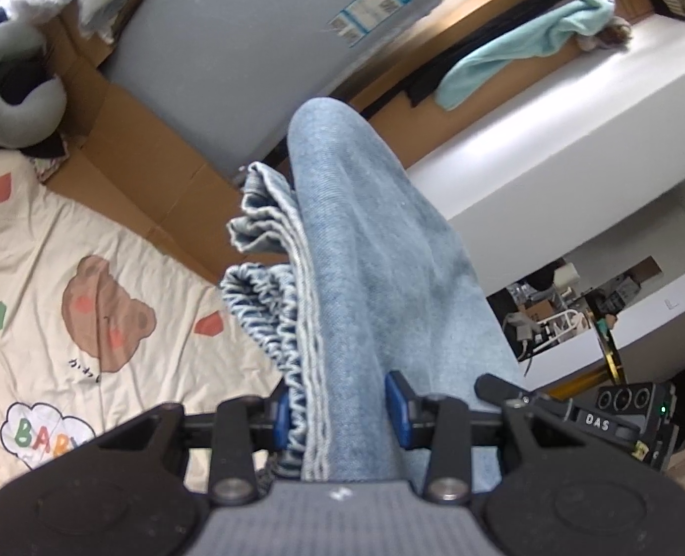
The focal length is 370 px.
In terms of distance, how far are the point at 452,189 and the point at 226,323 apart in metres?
0.558

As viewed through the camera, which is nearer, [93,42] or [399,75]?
[93,42]

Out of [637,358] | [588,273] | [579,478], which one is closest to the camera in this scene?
[579,478]

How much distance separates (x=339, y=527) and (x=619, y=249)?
3.568 metres

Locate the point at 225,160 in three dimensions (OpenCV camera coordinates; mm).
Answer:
(-244, -248, 726)

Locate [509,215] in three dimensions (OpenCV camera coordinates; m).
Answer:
(0.314, -0.120, 0.642)

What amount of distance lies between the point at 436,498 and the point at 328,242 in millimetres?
98

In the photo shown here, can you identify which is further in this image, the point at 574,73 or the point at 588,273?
the point at 588,273

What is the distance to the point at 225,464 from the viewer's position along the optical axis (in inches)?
2.65

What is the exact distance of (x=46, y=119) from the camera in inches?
19.77

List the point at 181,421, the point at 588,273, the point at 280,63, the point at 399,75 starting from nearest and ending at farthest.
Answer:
the point at 181,421 → the point at 280,63 → the point at 399,75 → the point at 588,273

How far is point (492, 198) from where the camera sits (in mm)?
629

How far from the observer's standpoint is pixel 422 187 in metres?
0.835

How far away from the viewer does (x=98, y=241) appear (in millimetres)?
615

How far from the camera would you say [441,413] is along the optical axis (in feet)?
0.301

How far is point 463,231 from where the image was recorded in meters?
0.682

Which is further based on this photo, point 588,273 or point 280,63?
point 588,273

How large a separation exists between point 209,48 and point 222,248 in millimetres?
420

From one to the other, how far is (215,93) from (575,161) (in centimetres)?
68.1

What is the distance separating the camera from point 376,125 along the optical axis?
0.865m

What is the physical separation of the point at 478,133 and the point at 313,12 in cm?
47.6

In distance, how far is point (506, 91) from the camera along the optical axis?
0.762 meters

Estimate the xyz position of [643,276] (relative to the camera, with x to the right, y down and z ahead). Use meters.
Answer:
(2.488, -0.047, 2.311)
